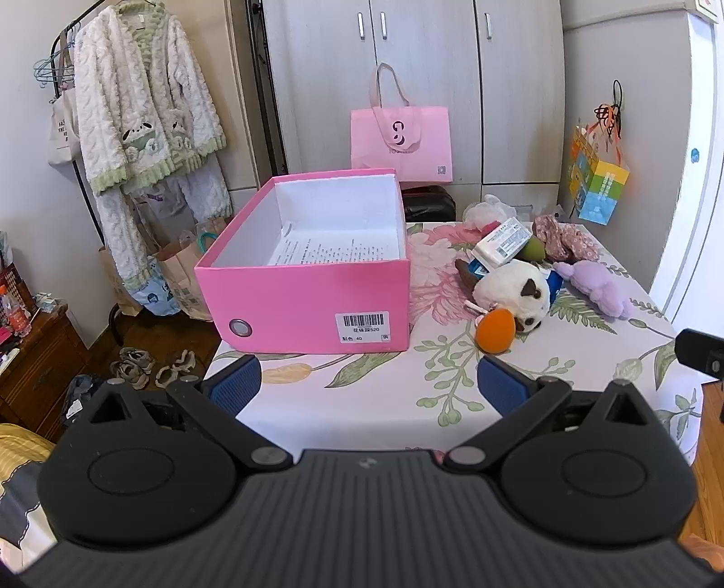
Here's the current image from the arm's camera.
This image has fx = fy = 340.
Going straight from the orange ball at column 496, row 330 to the flowered cloth at column 566, row 235 covers 8.2 in.
Between the green plush at column 534, row 249 and the open pink box at column 308, row 294, the greater distance from the camera belongs to the green plush.
The actual distance between the white plush cat at column 512, row 290 and the open pink box at column 308, row 294 is close to 7.8 in.
The camera sees the fleece robe at column 145, row 113 at a depth of 30.2 in.
The 3D distance between the fleece robe at column 145, row 113 and the flowered table at column 385, row 398 comes to 40.4 in.
From the purple plush at column 597, row 285 to the pink shopping bag at column 401, row 140 it is 31.4 in.
